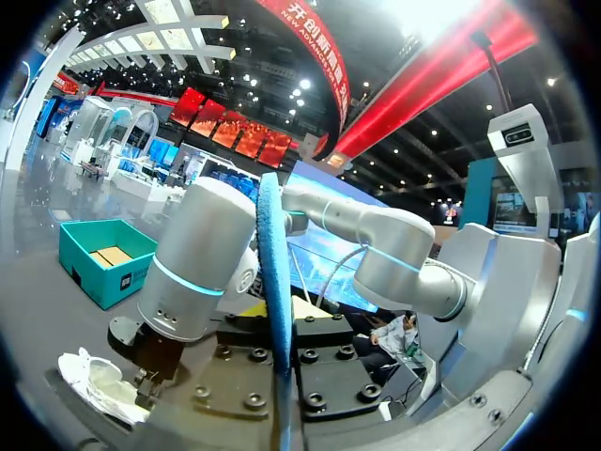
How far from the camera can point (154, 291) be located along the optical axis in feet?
0.542

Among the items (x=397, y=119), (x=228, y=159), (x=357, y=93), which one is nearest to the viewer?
(x=397, y=119)

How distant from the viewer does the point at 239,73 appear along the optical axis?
464.9 centimetres

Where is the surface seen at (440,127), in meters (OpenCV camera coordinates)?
(4.134, -2.737, 3.933)

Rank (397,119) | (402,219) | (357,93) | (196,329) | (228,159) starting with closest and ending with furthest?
(196,329) < (402,219) < (397,119) < (357,93) < (228,159)

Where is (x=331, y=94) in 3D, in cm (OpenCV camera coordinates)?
(89.2, -303.7, 385.8)

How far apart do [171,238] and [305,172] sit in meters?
2.269

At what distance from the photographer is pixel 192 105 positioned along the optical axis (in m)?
5.433

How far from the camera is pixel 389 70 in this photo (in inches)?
123.37

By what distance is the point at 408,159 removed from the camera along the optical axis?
19.689 feet

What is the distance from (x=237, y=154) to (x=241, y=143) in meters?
0.451

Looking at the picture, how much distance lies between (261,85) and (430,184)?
703.7 cm

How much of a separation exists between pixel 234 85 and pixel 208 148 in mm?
2423

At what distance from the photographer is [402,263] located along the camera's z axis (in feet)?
0.992

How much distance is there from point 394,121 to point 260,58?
3789 mm

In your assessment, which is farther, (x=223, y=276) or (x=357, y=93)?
(x=357, y=93)

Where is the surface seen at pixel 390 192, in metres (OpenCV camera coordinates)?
(4.082, -1.382, 7.647)

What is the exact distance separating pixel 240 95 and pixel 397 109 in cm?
517.8

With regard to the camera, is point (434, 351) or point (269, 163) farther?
point (269, 163)

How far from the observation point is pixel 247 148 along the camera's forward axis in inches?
262.40

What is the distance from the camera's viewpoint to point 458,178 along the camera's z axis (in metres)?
5.200

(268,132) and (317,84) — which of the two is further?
(268,132)

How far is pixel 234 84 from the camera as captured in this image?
5.241 m
